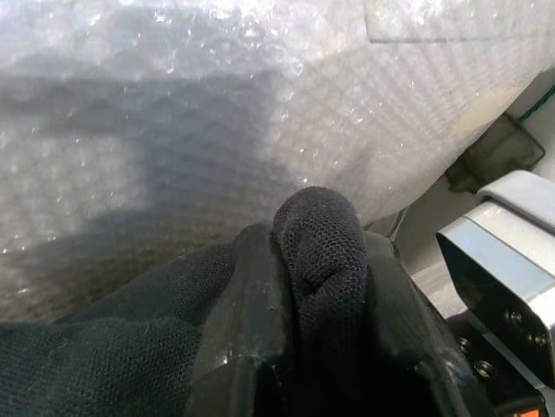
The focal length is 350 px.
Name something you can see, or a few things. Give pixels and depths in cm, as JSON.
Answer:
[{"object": "dark knit garment", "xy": [321, 235], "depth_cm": 6.9}]

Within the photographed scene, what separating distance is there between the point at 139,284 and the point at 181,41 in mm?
76

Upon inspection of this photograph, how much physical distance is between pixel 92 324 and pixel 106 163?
0.160ft

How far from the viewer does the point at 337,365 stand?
0.215 feet

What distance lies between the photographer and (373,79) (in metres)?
0.138

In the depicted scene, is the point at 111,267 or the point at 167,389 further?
the point at 111,267

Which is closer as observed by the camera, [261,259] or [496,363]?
[261,259]

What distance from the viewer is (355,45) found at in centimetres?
12.2

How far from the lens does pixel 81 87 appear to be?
8.8 cm

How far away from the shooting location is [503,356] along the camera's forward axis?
11.4 cm

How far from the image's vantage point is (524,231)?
9.4cm

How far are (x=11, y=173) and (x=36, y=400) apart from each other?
61 millimetres

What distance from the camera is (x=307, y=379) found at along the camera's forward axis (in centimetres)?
6.8

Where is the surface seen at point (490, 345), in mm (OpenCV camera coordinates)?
(71, 46, 117)

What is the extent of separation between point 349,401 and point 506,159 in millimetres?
403

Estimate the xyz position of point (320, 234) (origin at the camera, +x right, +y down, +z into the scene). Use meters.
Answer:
(0.008, 0.005, 0.069)

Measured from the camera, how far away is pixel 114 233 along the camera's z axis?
0.133 m

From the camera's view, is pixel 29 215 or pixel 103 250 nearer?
pixel 29 215
